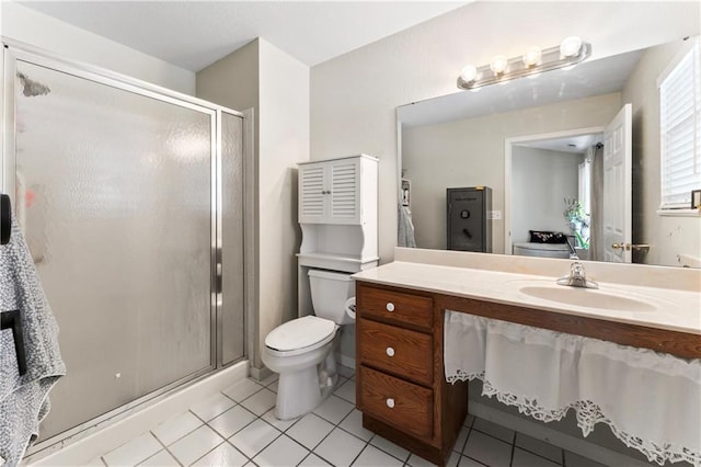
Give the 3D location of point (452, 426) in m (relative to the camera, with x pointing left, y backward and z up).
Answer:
(-0.49, -1.42, -0.93)

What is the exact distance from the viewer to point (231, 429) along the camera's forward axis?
1565 mm

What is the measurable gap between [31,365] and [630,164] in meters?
2.26

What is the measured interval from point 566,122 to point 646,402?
121 cm

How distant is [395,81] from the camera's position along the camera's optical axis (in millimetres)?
1938

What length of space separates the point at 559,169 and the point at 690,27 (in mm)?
683

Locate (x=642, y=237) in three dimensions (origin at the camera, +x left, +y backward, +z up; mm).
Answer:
(-1289, -1295, -17)

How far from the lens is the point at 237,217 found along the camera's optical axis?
2.07 m

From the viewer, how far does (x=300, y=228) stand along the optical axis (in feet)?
7.70

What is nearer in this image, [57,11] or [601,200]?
[601,200]

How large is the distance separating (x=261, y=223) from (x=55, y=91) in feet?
3.80

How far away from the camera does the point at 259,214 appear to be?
6.68 feet

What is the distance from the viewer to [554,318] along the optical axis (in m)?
1.03

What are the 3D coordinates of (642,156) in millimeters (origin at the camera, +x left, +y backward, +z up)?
(-1278, -1284, 338)

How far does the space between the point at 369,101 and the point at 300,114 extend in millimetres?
582

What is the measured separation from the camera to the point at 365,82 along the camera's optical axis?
206 cm

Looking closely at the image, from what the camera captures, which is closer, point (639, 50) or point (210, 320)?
point (639, 50)

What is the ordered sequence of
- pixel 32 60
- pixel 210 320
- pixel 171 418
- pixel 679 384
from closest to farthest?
pixel 679 384
pixel 32 60
pixel 171 418
pixel 210 320

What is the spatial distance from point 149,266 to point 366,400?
4.56 feet

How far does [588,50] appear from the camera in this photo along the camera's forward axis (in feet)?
4.47

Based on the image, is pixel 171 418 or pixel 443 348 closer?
pixel 443 348

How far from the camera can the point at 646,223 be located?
128cm

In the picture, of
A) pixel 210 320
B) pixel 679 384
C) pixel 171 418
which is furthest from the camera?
pixel 210 320
